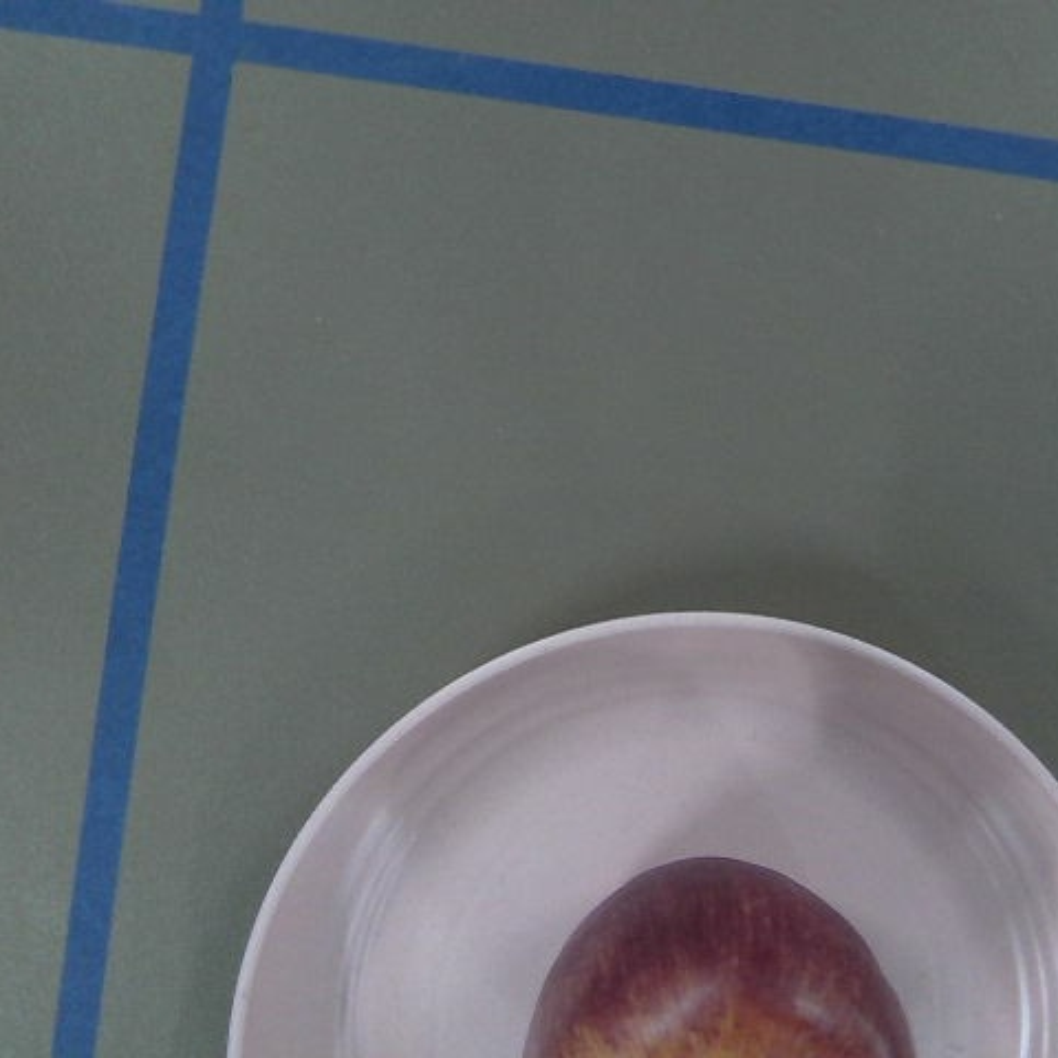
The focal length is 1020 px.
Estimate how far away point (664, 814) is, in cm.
24.0
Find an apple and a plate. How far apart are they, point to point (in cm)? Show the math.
Apple: at (717, 970), depth ≈ 19.6 cm
Plate: at (497, 794), depth ≈ 23.7 cm
Gap in the image plane ≈ 5.4 cm
Depth gap = 23.7 − 19.6 = 4.1 cm
Straight-line distance = √(gap in the image plane² + depth gap²) = √(5.4² + 4.1²) = 6.8 cm
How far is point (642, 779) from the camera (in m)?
0.240
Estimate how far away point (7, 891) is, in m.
0.245
